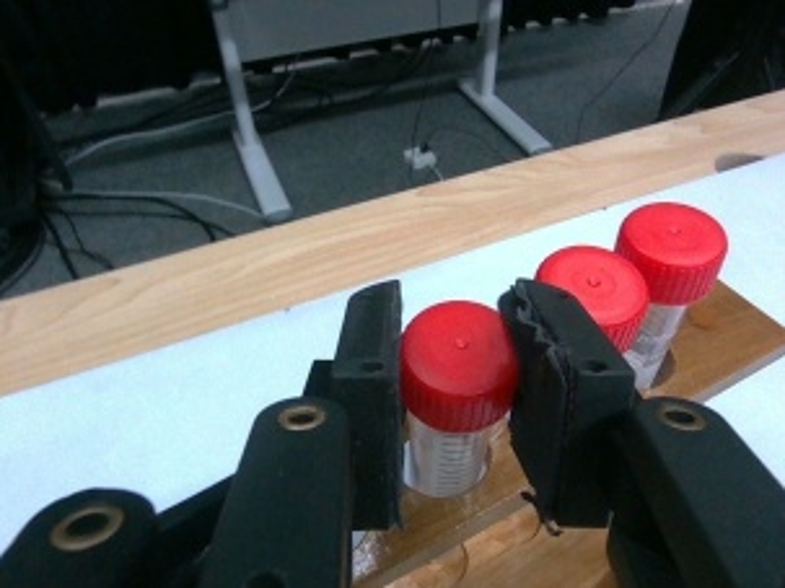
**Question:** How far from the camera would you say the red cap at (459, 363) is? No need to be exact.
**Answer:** 8 cm

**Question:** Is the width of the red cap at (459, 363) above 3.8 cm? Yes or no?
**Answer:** no

